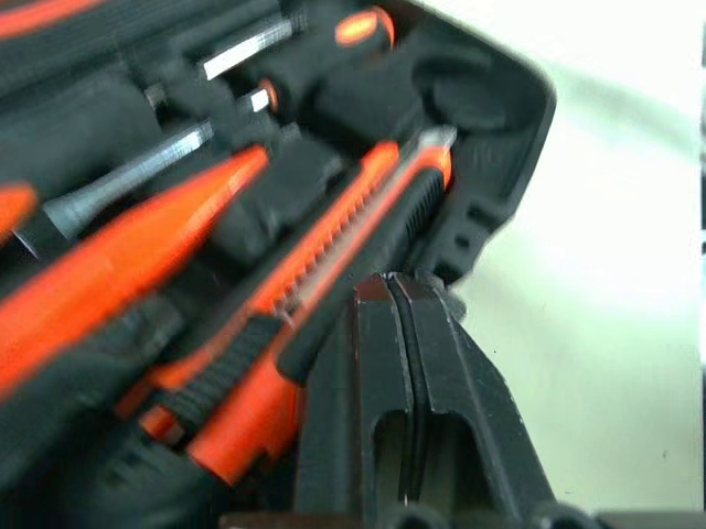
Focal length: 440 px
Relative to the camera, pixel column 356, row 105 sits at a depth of 0.16 m.
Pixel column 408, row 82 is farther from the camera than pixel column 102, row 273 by 0.08 m.
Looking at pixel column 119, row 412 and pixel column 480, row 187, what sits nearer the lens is pixel column 119, row 412.
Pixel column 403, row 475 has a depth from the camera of 0.06 m.
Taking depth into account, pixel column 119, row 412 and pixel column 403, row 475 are 0.06 m apart.
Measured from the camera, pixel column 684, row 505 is 0.13 m away.
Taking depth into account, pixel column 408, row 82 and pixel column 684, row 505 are 0.17 m apart.
